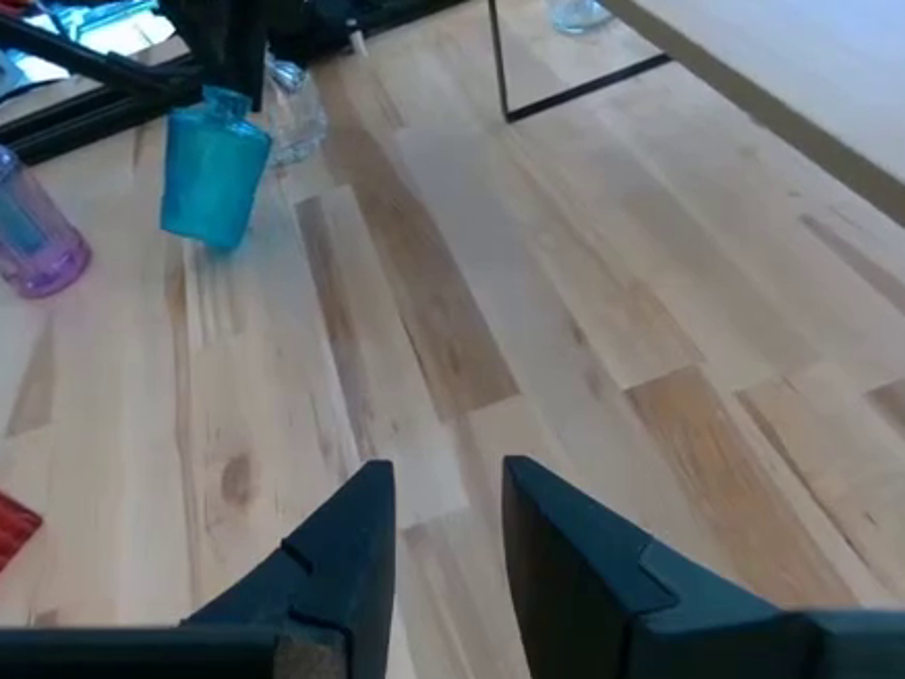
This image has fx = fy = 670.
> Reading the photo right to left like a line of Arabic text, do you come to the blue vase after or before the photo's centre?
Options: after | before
after
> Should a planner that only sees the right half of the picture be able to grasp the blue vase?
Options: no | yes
no
